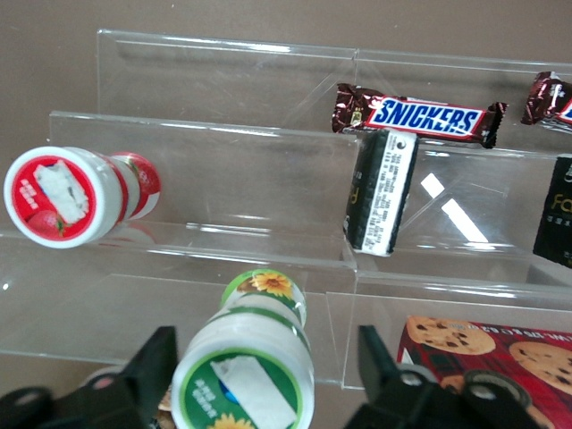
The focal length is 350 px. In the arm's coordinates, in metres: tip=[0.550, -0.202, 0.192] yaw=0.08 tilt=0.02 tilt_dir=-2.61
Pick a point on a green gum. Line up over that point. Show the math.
Green gum: at (246, 366)
Going straight down, the gripper lands at: (268, 333)
Error right in the image ~ -0.005 m
Error up in the image ~ 0.003 m
Image right, in the arm's axes = (cos(yaw), sin(yaw)) = (cos(0.08), sin(0.08)) = (0.997, 0.080)
Image up, in the arm's axes = (-sin(yaw), cos(yaw)) = (-0.080, 0.997)
Move = error right * image right + error up * image up = -0.005 * (0.997, 0.080) + 0.003 * (-0.080, 0.997) = (-0.005, 0.003) m
Goal = tip + move = (0.550, -0.202) + (-0.005, 0.003) = (0.545, -0.199) m
Distance to move = sqrt((-0.005)**2 + 0.003**2) = 0.006 m
Lined up before moving (within 0.02 m)? 0.006 < 0.02, so yes
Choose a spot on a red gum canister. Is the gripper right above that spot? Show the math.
Red gum canister: at (67, 196)
Going straight down, the gripper lands at: (268, 333)
Error right in the image ~ -0.106 m
Error up in the image ~ 0.062 m
Image right, in the arm's axes = (cos(yaw), sin(yaw)) = (cos(0.08), sin(0.08)) = (0.997, 0.080)
Image up, in the arm's axes = (-sin(yaw), cos(yaw)) = (-0.080, 0.997)
Move = error right * image right + error up * image up = -0.106 * (0.997, 0.080) + 0.062 * (-0.080, 0.997) = (-0.111, 0.053) m
Goal = tip + move = (0.550, -0.202) + (-0.111, 0.053) = (0.439, -0.149) m
Distance to move = sqrt((-0.111)**2 + 0.053**2) = 0.123 m
Lined up (within 0.02 m)? 0.123 >= 0.02, so no
